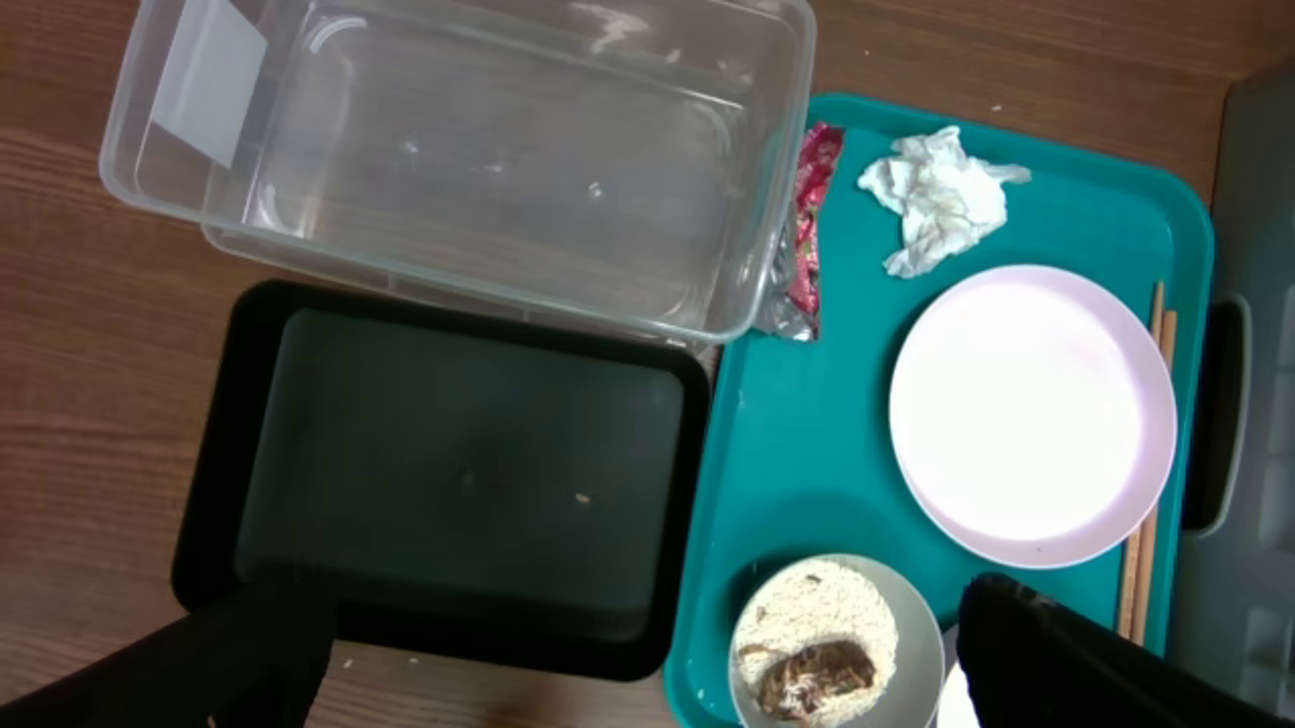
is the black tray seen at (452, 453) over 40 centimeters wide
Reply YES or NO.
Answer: NO
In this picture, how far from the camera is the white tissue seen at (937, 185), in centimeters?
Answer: approx. 40.3 centimeters
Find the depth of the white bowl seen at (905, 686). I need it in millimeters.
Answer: approx. 381 millimeters
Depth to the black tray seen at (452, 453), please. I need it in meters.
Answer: approx. 0.397 meters
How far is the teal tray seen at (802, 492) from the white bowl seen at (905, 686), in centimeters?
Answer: approx. 12.4 centimeters
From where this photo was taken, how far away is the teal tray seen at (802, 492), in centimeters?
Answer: approx. 41.1 centimeters
